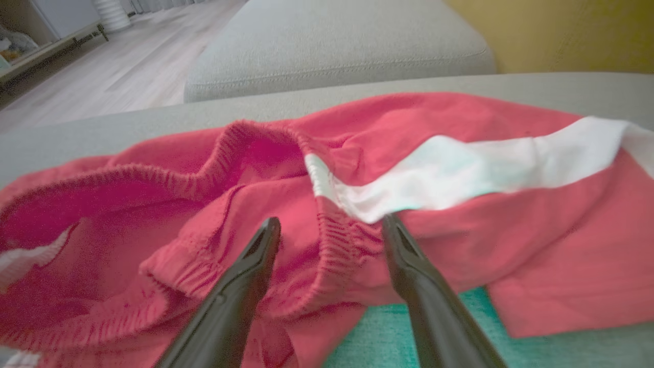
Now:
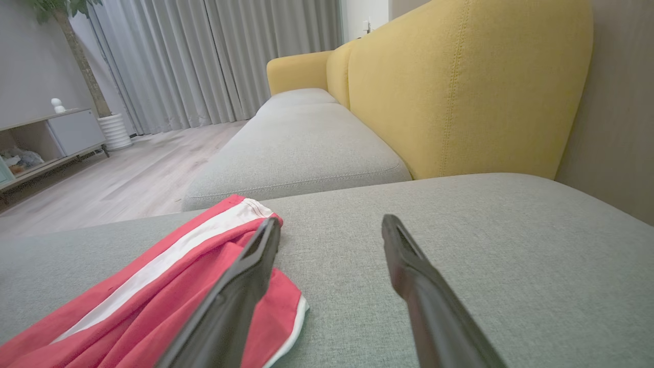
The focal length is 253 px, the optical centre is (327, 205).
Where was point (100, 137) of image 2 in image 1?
[94, 15]
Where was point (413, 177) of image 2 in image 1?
[499, 69]
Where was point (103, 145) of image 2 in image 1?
[99, 26]
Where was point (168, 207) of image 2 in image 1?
[177, 101]
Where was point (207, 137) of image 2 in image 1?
[214, 15]
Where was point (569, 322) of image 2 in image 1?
out of view
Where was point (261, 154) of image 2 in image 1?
[284, 23]
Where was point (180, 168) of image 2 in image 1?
[186, 54]
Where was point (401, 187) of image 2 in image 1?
[517, 80]
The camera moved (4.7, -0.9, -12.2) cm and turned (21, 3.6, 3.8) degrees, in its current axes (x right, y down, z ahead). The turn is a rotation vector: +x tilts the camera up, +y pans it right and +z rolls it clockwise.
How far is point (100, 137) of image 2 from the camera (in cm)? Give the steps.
Match in image 1: (94, 15)
Lens distortion: too large to triangulate
Depth by eye ≈ 240.6 cm
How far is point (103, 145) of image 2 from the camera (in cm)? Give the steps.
Match in image 1: (99, 26)
Lens distortion: too large to triangulate
Depth by eye ≈ 248.5 cm
